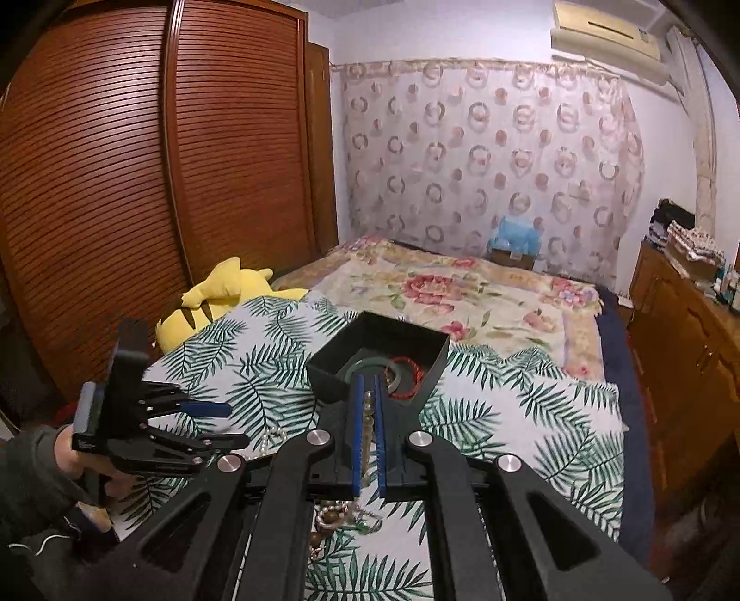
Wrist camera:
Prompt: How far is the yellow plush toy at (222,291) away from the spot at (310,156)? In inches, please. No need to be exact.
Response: As the crow flies, the yellow plush toy at (222,291) to the spot at (310,156) is 37 in.

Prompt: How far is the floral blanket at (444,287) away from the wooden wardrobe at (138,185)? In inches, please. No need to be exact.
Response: As the crow flies, the floral blanket at (444,287) to the wooden wardrobe at (138,185) is 50 in.

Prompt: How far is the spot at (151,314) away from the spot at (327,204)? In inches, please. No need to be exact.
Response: As the crow flies, the spot at (151,314) to the spot at (327,204) is 69 in.

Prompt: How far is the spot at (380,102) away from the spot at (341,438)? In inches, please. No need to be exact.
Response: As the crow flies, the spot at (380,102) to the spot at (341,438) is 94 in.

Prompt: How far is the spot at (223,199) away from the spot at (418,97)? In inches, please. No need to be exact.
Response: As the crow flies, the spot at (223,199) to the spot at (418,97) is 64 in.

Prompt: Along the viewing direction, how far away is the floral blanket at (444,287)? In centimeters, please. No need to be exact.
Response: The floral blanket at (444,287) sits 120 cm from the camera.

